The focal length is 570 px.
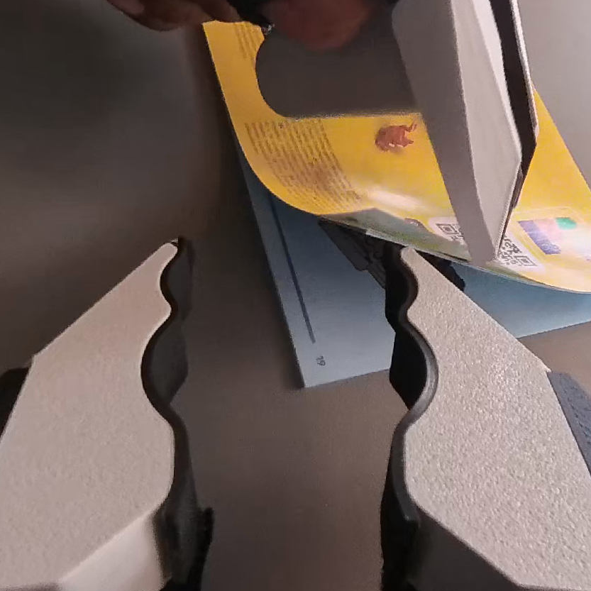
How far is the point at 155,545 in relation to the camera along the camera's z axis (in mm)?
69

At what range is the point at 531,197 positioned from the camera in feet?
0.692

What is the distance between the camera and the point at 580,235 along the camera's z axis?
0.207 metres

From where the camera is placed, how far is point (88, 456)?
0.253 feet

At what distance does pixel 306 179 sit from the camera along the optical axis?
0.636ft

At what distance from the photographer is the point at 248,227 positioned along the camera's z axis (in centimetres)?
19.1

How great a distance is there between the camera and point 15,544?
0.066 m

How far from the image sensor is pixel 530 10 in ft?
0.839

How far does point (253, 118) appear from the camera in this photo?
205mm
